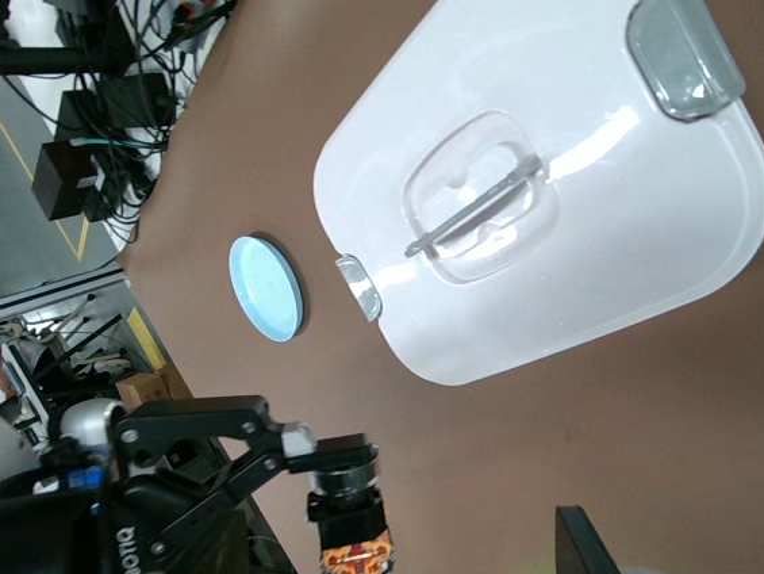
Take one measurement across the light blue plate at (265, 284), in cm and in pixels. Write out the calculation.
True span ~ 18.1 cm
Endpoints: (246, 237), (287, 338)
Span in pixels = sqrt((287 - 246)**2 + (338 - 237)**2) = 109 px
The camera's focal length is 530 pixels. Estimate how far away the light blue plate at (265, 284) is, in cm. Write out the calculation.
Distance = focal length * true span / span in pixels = 530 * 18.1 / 109 = 88.0 cm
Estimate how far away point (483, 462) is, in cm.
70.9
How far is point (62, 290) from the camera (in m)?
1.265
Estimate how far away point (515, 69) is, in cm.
31.3
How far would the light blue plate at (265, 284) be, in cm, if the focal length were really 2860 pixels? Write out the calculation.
Distance = focal length * true span / span in pixels = 2860 * 18.1 / 109 = 474.9 cm
